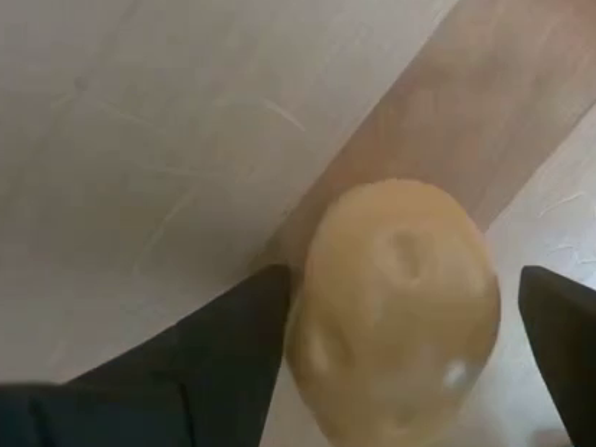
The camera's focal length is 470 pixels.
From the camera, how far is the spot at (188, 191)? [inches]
3.7 inches
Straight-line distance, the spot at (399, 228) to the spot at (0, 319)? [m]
0.078 meters
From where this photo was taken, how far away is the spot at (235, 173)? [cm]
9.6 centimeters
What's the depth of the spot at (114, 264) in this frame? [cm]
9.7 centimeters
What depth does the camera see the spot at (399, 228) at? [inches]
3.5 inches
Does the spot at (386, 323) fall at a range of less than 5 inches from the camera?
yes
